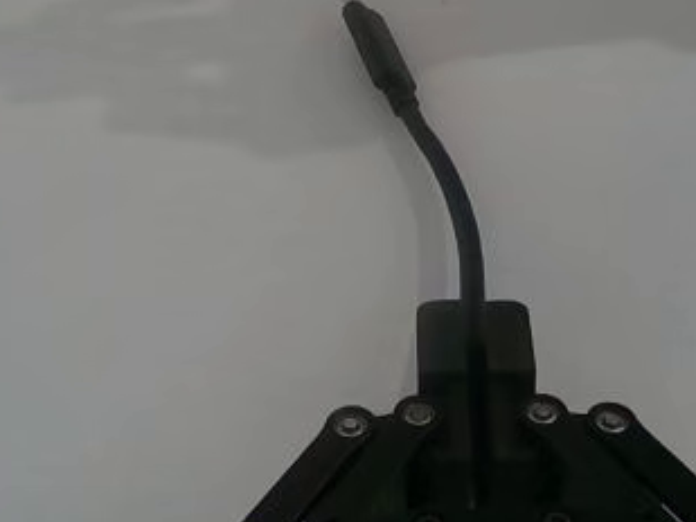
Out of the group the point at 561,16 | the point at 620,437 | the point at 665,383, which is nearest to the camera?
the point at 620,437

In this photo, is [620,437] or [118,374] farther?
[118,374]

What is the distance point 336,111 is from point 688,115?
3.88 inches

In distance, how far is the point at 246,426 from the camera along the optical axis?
21.1 centimetres

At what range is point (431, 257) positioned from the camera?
224 mm

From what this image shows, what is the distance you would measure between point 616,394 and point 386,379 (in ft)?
0.173

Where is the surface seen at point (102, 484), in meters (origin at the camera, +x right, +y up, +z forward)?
(-0.056, -0.052, 0.210)

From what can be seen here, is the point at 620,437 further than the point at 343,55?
No

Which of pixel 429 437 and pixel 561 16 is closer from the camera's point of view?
pixel 429 437

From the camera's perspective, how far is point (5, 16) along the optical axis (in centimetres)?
30.6

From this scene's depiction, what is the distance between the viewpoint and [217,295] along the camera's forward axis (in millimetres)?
235

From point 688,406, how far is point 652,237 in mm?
45

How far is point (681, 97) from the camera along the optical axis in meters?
0.236

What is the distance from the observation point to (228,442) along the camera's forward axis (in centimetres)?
20.9

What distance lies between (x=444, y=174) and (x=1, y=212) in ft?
0.423

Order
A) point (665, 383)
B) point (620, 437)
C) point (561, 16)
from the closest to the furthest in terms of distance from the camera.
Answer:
point (620, 437), point (665, 383), point (561, 16)

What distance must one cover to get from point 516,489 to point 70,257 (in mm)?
155

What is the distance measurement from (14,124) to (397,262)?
13.2 cm

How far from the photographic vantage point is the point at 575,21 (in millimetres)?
258

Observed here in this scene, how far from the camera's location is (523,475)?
0.140m

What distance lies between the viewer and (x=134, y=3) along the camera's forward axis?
0.301 meters

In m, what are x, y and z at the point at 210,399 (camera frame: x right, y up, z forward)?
(-0.032, -0.033, 0.217)

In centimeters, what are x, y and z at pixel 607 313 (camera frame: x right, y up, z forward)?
(6.1, -1.3, 20.4)
